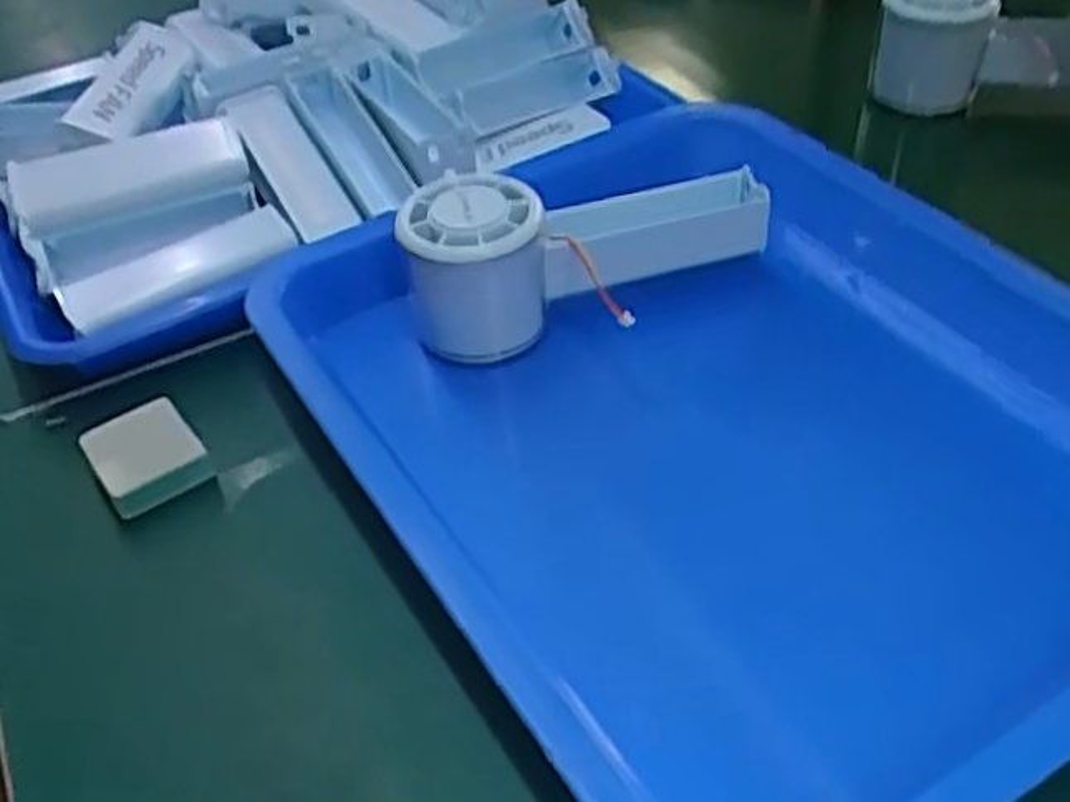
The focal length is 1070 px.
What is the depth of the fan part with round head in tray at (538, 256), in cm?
44.1
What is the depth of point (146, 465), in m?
0.395
